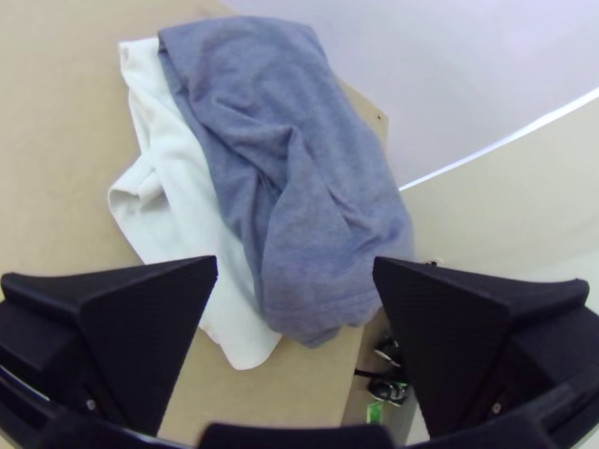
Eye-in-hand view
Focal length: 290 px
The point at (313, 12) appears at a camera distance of 380 mm.
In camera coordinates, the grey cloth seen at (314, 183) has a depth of 209 mm.
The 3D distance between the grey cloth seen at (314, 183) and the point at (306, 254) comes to 52 mm.
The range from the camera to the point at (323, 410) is 247 mm.
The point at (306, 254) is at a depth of 200 mm.
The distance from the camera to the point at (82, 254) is 171 mm.
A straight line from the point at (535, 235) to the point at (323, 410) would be 1041 mm long.
